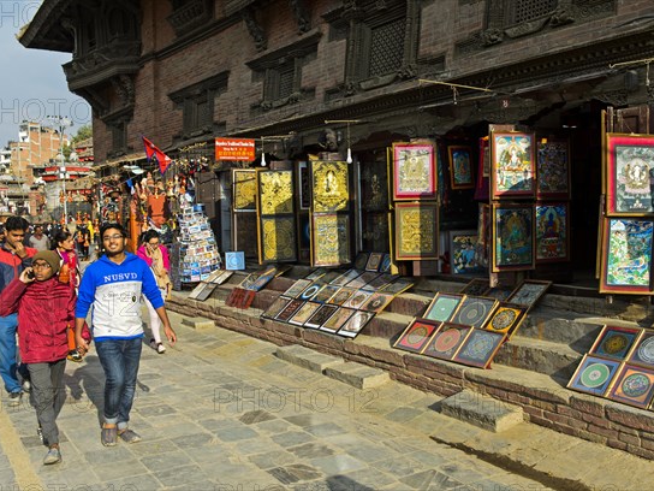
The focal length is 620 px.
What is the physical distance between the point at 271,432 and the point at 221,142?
789 centimetres

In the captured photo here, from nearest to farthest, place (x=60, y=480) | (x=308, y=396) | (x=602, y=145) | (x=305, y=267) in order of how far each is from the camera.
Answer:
(x=60, y=480)
(x=602, y=145)
(x=308, y=396)
(x=305, y=267)

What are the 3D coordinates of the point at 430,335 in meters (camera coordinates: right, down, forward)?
(1.36, 1.17, 8.07)

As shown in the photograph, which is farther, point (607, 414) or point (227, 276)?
point (227, 276)

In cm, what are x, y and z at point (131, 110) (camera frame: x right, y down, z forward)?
(-649, -449, 2064)

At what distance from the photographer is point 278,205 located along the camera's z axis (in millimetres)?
12625

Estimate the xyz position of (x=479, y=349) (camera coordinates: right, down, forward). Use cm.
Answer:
(180, 123, 732)

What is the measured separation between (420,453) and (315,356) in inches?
132

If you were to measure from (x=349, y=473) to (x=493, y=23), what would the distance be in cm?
655

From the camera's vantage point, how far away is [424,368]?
24.9 feet

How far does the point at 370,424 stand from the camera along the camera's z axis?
6.77 meters

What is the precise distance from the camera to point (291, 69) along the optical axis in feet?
45.1

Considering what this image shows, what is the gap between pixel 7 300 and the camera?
5.95 meters

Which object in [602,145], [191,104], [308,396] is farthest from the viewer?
[191,104]

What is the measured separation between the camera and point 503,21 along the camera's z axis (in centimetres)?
875

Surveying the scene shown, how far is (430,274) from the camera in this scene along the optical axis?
9566 mm

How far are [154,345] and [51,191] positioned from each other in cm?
3618

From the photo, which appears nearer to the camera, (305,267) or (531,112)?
(531,112)

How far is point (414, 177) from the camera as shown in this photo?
9.46 meters

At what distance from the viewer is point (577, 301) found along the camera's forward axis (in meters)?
7.41

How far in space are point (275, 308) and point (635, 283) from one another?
6.23m

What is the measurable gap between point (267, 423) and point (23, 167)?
78.9 m

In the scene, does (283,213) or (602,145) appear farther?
(283,213)
